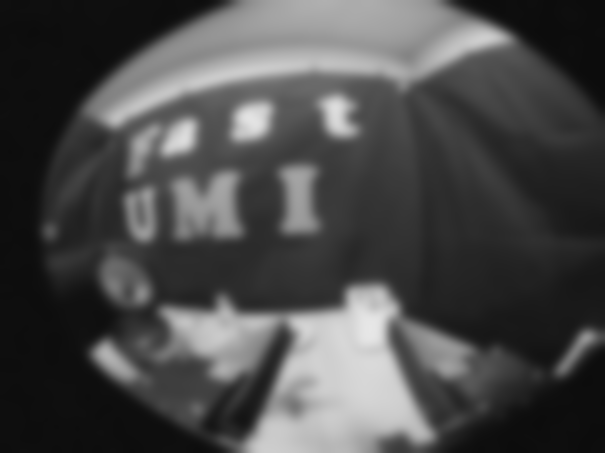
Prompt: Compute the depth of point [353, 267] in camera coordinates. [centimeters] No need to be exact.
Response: 82

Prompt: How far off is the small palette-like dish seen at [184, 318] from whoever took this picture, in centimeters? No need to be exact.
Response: 71

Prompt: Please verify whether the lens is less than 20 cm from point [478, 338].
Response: nope

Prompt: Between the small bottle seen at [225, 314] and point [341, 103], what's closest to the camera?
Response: small bottle seen at [225, 314]

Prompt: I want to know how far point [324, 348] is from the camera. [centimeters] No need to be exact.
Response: 51

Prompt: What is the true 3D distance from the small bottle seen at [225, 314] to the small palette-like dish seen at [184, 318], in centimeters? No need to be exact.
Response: 36

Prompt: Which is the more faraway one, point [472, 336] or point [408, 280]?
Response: point [408, 280]

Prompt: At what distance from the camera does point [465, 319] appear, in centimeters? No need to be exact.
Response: 52

